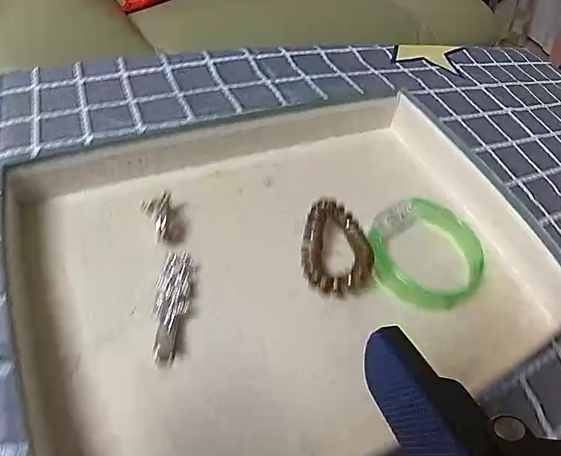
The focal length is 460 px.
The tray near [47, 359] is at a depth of 7.6 inches.
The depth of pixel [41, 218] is 9.8 inches.
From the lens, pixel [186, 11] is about 27.8 inches away.
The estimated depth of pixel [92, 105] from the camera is 13.4 inches.
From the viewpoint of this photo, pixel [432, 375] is 3.8 inches away.
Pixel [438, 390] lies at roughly 3.6 inches from the camera.
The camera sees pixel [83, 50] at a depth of 20.8 inches.
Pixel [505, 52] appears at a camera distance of 21.3 inches.
